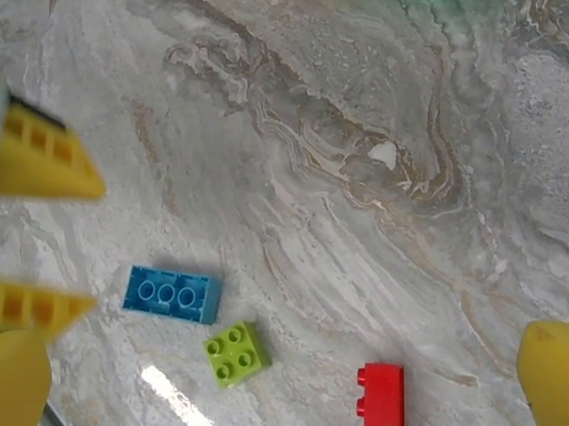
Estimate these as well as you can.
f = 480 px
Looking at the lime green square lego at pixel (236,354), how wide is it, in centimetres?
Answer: Approximately 3.4 centimetres.
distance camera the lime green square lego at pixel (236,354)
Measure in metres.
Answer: Approximately 0.304 metres.
